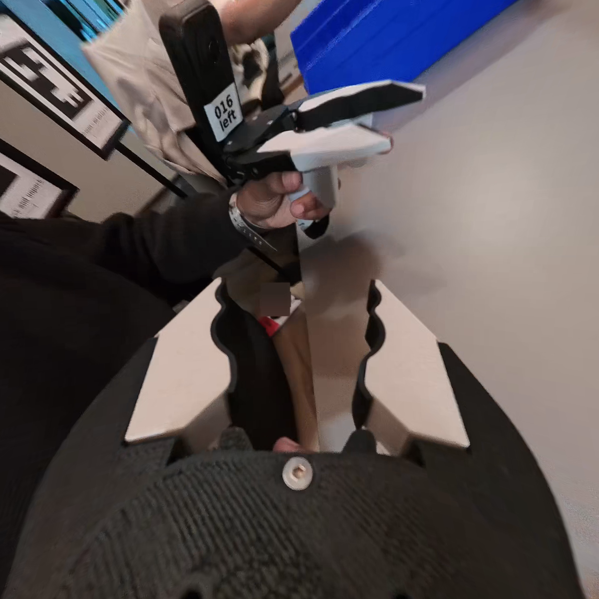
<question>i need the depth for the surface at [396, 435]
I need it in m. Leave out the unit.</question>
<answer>0.065</answer>
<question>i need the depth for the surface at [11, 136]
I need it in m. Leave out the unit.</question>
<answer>2.680</answer>
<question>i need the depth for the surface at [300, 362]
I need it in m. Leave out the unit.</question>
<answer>0.369</answer>
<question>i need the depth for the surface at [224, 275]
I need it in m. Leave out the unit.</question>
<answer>1.883</answer>
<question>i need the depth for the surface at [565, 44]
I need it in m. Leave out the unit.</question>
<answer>0.243</answer>
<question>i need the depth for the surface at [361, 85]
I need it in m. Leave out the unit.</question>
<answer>0.186</answer>
